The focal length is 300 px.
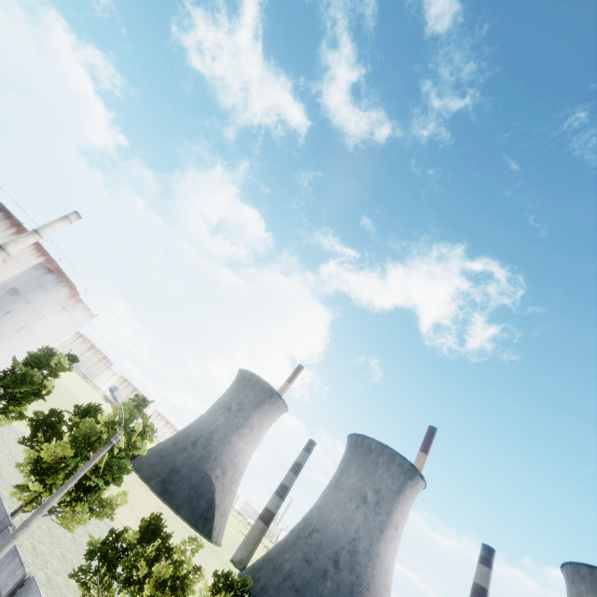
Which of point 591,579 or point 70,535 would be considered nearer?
point 70,535

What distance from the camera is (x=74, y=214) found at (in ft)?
162

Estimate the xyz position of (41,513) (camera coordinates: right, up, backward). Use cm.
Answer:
(-1076, -900, -1250)

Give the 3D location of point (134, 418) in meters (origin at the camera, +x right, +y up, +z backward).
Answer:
(-10.39, -7.60, -18.94)

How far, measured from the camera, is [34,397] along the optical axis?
25234 mm

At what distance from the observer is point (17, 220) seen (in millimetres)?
71688

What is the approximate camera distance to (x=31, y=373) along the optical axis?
24.3 meters

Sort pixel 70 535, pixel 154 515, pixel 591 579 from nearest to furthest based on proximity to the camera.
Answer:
pixel 154 515 → pixel 70 535 → pixel 591 579

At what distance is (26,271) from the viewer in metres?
50.3

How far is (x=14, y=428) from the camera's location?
3903 centimetres

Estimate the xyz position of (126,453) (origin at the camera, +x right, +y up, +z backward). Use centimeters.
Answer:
(-1047, -945, -1816)

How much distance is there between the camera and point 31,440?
2081cm

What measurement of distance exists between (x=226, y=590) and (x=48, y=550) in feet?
60.1

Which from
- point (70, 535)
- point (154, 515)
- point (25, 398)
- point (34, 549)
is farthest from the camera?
point (70, 535)

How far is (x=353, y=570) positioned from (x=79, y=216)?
88707 millimetres

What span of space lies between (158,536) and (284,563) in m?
69.7

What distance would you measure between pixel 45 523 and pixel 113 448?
15.6m

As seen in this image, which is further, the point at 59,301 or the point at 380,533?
the point at 380,533

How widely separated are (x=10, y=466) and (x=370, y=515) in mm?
73250

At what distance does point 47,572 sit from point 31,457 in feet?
37.3

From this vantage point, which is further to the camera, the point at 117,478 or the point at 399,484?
the point at 399,484

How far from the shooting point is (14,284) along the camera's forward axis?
48.2 meters

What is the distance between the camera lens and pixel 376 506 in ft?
244
